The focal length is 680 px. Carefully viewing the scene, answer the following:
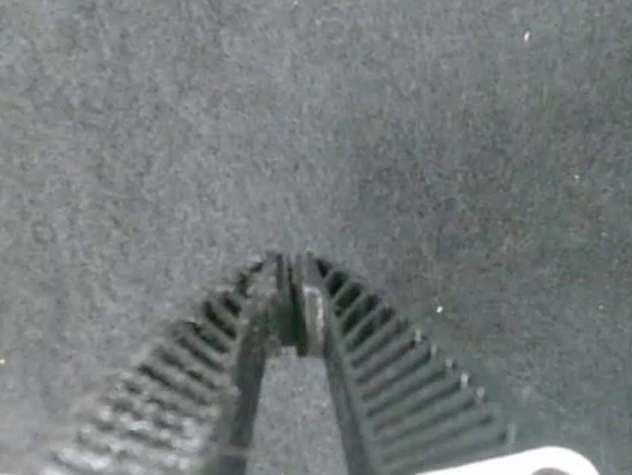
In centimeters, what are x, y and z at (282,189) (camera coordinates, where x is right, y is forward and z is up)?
(-0.7, 14.9, 1.1)

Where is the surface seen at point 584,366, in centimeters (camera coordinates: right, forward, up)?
(5.8, 14.9, -2.8)

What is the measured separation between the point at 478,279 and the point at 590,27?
0.059m

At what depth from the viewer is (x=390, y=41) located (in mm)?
143

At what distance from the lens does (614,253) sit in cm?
14.5

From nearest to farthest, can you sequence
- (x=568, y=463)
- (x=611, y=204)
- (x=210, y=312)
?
(x=568, y=463)
(x=210, y=312)
(x=611, y=204)

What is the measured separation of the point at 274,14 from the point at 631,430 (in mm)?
119

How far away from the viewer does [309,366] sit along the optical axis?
152 mm

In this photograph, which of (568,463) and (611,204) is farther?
(611,204)

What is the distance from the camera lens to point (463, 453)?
87mm

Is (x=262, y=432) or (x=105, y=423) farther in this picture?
(x=262, y=432)

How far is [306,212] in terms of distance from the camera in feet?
0.489

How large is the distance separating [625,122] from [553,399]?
0.203ft

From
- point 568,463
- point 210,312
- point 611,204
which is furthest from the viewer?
point 611,204

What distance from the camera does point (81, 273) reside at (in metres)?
0.154

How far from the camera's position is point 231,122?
0.485 ft

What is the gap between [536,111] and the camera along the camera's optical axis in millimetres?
143

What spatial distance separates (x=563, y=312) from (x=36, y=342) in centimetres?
11.6

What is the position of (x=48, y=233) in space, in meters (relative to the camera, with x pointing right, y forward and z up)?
(-0.059, 0.154, 0.001)

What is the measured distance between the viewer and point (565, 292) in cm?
14.7

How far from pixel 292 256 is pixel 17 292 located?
62 millimetres

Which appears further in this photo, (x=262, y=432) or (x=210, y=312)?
(x=262, y=432)

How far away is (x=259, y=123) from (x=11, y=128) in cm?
5.5
